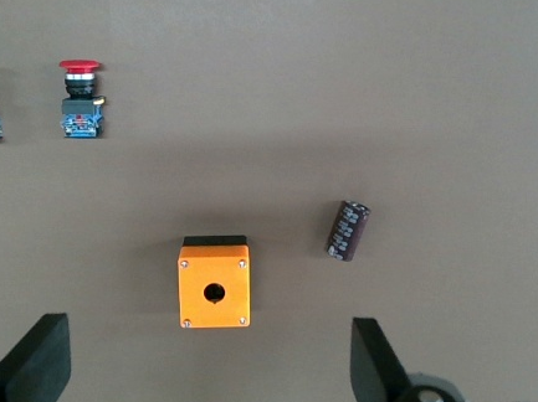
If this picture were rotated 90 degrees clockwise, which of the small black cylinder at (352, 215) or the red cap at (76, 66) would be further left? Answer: the small black cylinder
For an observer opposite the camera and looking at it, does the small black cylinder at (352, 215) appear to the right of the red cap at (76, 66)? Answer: no
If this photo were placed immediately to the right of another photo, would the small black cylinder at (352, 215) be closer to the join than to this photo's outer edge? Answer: no
